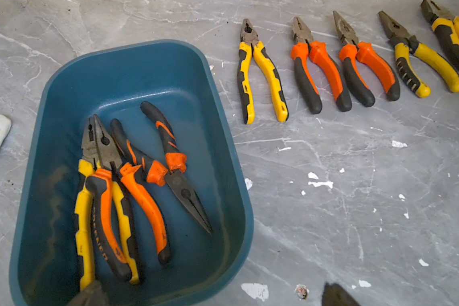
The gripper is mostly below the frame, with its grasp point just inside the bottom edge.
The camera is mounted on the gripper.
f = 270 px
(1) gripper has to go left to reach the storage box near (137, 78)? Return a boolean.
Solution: true
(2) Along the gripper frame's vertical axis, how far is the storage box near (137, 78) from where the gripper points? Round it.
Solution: Moving 1 centimetre up aligns it.
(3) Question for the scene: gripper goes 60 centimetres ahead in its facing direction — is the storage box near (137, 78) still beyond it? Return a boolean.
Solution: false
